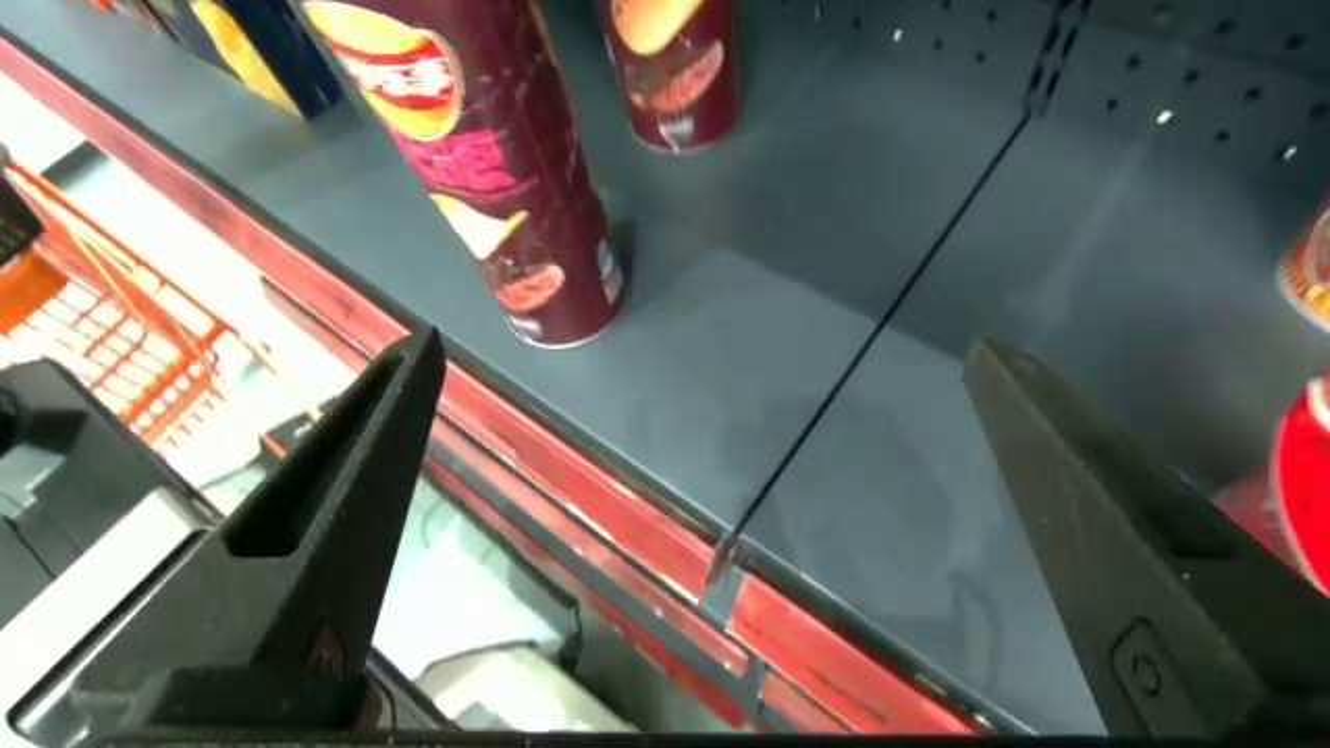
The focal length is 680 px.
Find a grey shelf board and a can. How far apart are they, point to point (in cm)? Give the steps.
Grey shelf board: at (1129, 227), depth ≈ 33.5 cm
Can: at (449, 65), depth ≈ 20.4 cm
Offset in the image plane ≈ 29.5 cm
Depth offset = 33.5 - 20.4 = 13.1 cm
Total distance = √(offset in the image plane² + depth offset²) = √(29.5² + 13.1²) = 32.3 cm
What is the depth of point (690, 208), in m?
0.378
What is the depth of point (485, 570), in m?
1.111
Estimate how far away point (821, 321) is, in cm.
33.2
